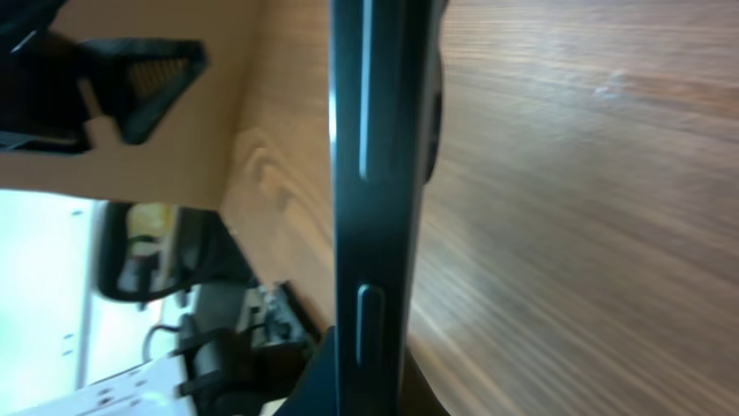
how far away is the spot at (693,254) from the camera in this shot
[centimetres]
It's about 19.7 cm away.
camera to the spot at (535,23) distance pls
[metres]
0.279 m.
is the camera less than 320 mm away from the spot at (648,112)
yes
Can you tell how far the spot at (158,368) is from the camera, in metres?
Looks like 0.360 m.
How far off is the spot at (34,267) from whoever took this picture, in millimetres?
The spot at (34,267) sits about 2284 mm away.
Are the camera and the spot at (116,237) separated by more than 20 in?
yes
